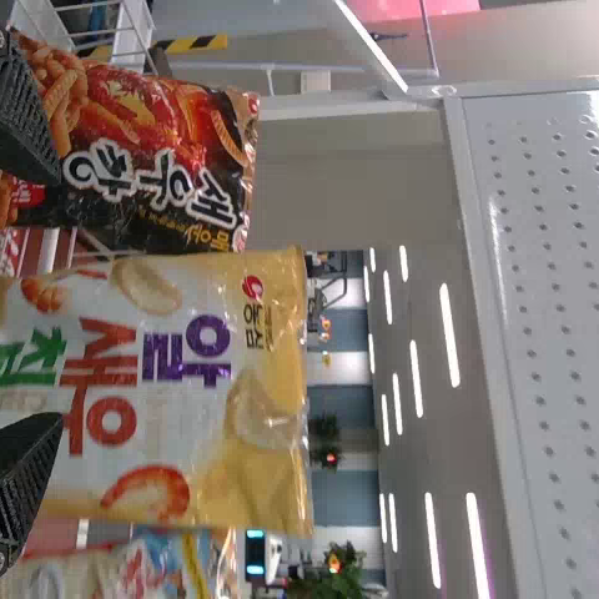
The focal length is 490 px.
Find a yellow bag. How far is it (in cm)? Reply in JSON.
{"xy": [147, 387], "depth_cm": 28.4}
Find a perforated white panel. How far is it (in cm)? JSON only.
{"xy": [559, 250], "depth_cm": 35.2}
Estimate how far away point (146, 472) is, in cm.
28.0
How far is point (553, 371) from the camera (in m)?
0.325
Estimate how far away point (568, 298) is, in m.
0.339
